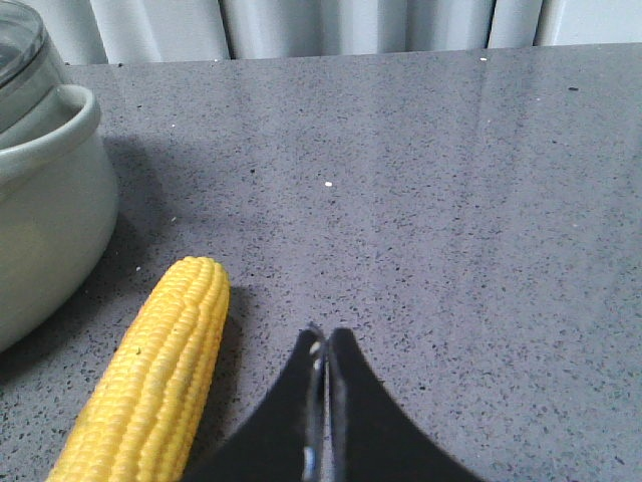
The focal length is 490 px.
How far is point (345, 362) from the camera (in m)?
0.096
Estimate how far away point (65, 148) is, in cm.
22.5
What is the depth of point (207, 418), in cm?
24.6
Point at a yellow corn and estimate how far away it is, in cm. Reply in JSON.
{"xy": [132, 434], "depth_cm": 19.3}
